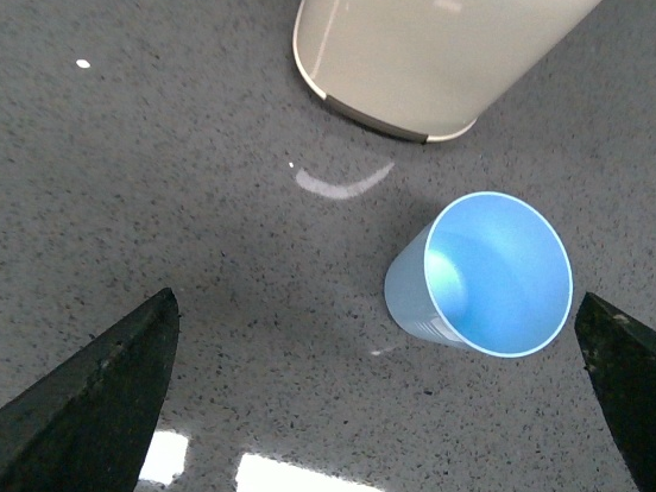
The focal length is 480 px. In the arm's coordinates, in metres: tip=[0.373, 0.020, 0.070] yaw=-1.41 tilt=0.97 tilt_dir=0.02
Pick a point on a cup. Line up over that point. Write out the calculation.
Cup: at (480, 281)
Where the gripper would land: (271, 392)
Offset right in the picture ≈ 0.118 m
Offset up in the picture ≈ 0.065 m
Picture right, in the arm's axes = (cos(yaw), sin(yaw)) = (cos(-1.41), sin(-1.41)) = (0.160, -0.987)
Picture up, in the arm's axes = (-sin(yaw), cos(yaw)) = (0.987, 0.160)
Move = offset right × picture right + offset up × picture up = 0.118 × (0.160, -0.987) + 0.065 × (0.987, 0.160) = (0.083, -0.106) m
New position = tip + move = (0.373, 0.020) + (0.083, -0.106) = (0.456, -0.086) m
Distance to move = √(0.083² + (-0.106)²) = 0.135 m
Lined up already (within 0.02 m)? 0.135 ≥ 0.02, so no
